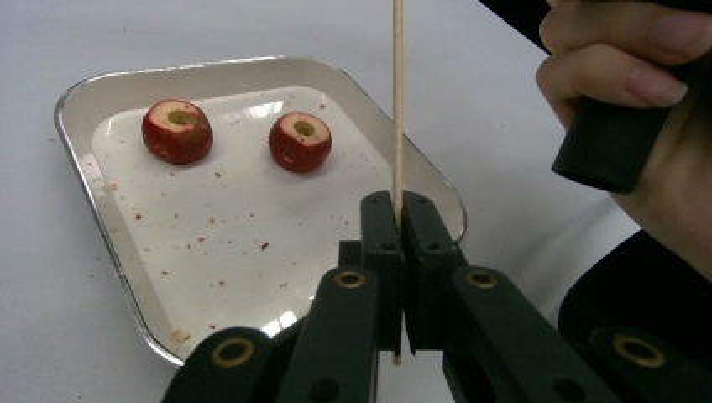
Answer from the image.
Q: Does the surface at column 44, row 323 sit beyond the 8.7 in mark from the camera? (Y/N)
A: N
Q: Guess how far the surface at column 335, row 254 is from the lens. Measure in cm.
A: Roughly 16.4 cm.
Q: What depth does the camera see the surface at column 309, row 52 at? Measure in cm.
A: Estimated at 26.9 cm.
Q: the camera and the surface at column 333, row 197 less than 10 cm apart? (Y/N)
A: N
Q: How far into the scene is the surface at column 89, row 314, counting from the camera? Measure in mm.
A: The camera is 122 mm from the surface at column 89, row 314.
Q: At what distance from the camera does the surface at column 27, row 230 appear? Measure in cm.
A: The depth is 13.3 cm.
